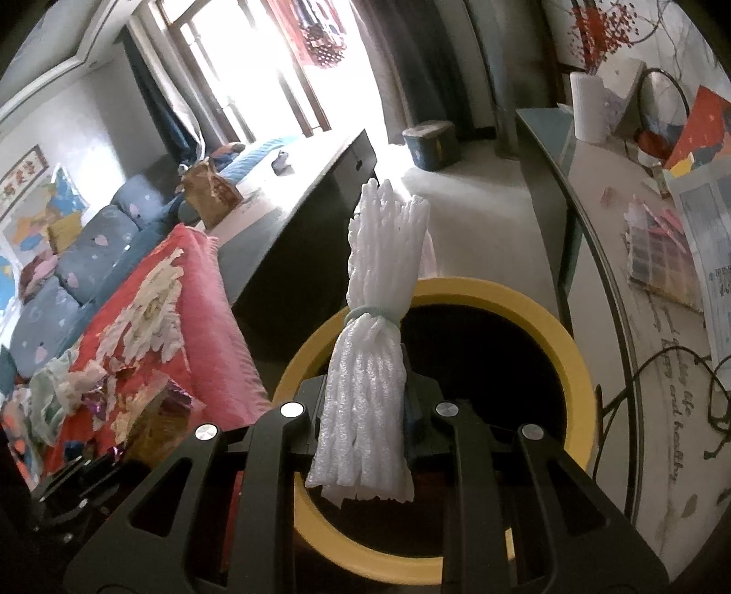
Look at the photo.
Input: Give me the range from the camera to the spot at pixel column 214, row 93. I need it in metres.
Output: 1.91 m from the camera.
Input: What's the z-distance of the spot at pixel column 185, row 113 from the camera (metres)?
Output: I'd say 1.83 m.
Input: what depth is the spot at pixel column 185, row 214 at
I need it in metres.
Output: Roughly 1.73 m.
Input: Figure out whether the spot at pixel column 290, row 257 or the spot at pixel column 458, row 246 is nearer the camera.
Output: Going with the spot at pixel column 290, row 257.
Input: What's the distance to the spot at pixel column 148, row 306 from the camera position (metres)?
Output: Maybe 0.35 m.
